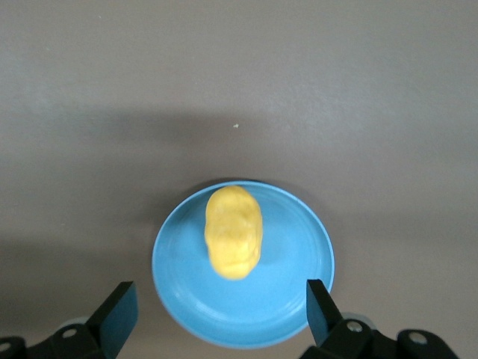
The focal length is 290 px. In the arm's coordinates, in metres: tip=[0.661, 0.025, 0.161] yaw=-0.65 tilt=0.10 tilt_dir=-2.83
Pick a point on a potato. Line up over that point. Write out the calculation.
Potato: pixel (234, 232)
Going straight down, the gripper lands at: (234, 223)
Error right in the image ≈ 0.000 m
Error up in the image ≈ -0.008 m
Image right, in the arm's axes = (cos(yaw), sin(yaw)) = (cos(-0.65), sin(-0.65)) = (0.796, -0.605)
Image up, in the arm's axes = (-sin(yaw), cos(yaw)) = (0.605, 0.796)
Move = error right × image right + error up × image up = 0.000 × (0.796, -0.605) + (-0.008) × (0.605, 0.796) = (-0.005, -0.006) m
Goal = tip + move = (0.661, 0.025) + (-0.005, -0.006) = (0.656, 0.019) m
Length of the move = √((-0.005)² + (-0.006)²) = 0.008 m
Lined up already (within 0.02 m)? 0.008 < 0.02, so yes
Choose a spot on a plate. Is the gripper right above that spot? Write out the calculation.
Plate: pixel (299, 299)
Going straight down, the gripper lands at: (234, 223)
Error right in the image ≈ 0.070 m
Error up in the image ≈ -0.109 m
Image right, in the arm's axes = (cos(yaw), sin(yaw)) = (cos(-0.65), sin(-0.65)) = (0.796, -0.605)
Image up, in the arm's axes = (-sin(yaw), cos(yaw)) = (0.605, 0.796)
Move = error right × image right + error up × image up = 0.070 × (0.796, -0.605) + (-0.109) × (0.605, 0.796) = (-0.010, -0.129) m
Goal = tip + move = (0.661, 0.025) + (-0.010, -0.129) = (0.651, -0.104) m
Length of the move = √((-0.010)² + (-0.129)²) = 0.129 m
Lined up (within 0.02 m)? 0.129 ≥ 0.02, so no
